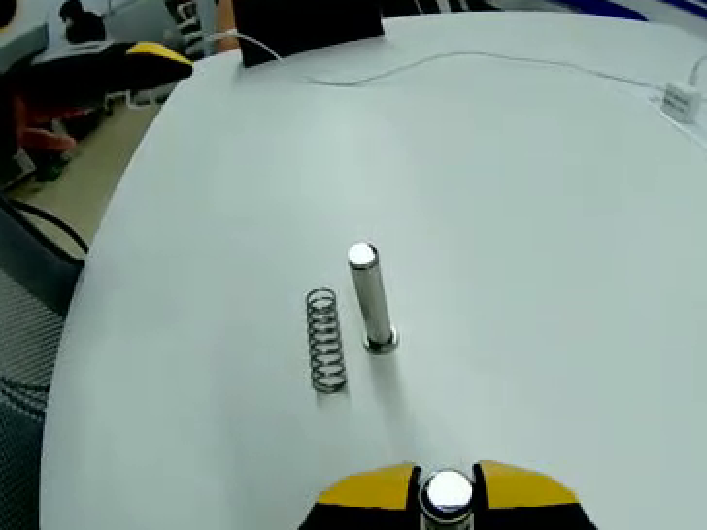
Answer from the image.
Check whether the distance from the camera to the bare pin at (370, 294) is below 8 centimeters.
(A) No
(B) Yes
(A) No
The laptop at (311, 8) is how far from the camera?
(A) 76.9 centimeters
(B) 51.8 centimeters
(B) 51.8 centimeters
From the camera's viewpoint, is point (546, 204) closer in than point (292, 156)?
(A) Yes
(B) No
(A) Yes
How far does the camera sit from point (401, 305)?
(A) 20.6 centimeters
(B) 7.3 centimeters
(C) 12.3 centimeters
(A) 20.6 centimeters
I'm wondering how far the laptop at (311, 8) is from the bare pin at (370, 294).
(A) 34.8 centimeters
(B) 81.2 centimeters
(C) 53.1 centimeters
(D) 22.7 centimeters
(C) 53.1 centimeters
Which sits further from the lens, point (366, 55) or point (692, 191)?
(A) point (366, 55)
(B) point (692, 191)
(A) point (366, 55)
Is point (404, 332) set back farther from the camera than point (573, 191)?
(A) Yes
(B) No
(B) No
